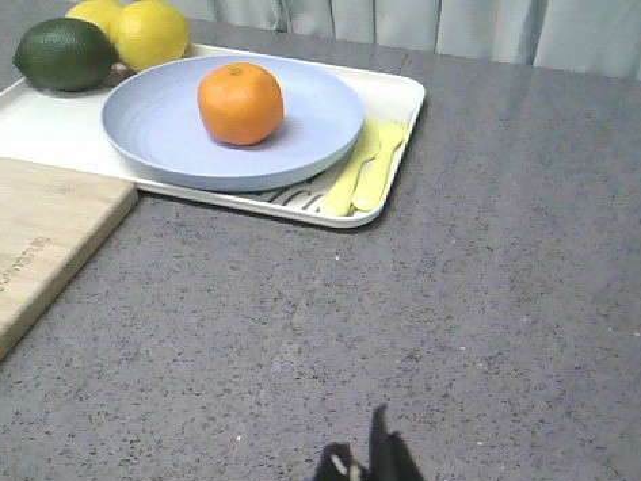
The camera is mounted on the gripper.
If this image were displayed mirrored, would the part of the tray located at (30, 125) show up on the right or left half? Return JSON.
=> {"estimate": "right"}
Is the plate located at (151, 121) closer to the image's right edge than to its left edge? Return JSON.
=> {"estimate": "no"}
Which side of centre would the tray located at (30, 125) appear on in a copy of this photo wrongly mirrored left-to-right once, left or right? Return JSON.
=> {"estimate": "right"}
